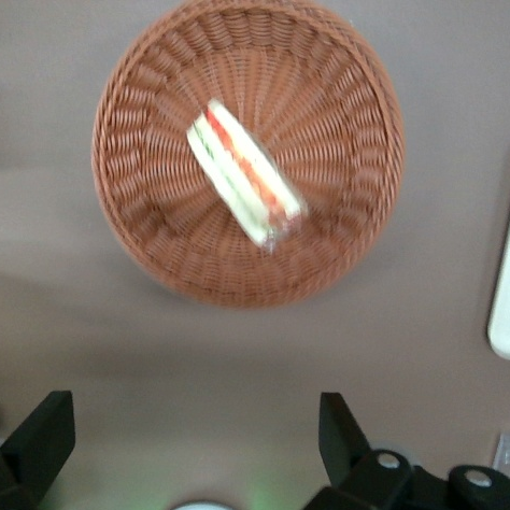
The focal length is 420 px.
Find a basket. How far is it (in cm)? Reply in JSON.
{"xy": [300, 80], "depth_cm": 40.3}
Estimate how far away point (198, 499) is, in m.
0.610
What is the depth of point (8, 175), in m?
0.460
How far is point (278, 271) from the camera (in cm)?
45.4
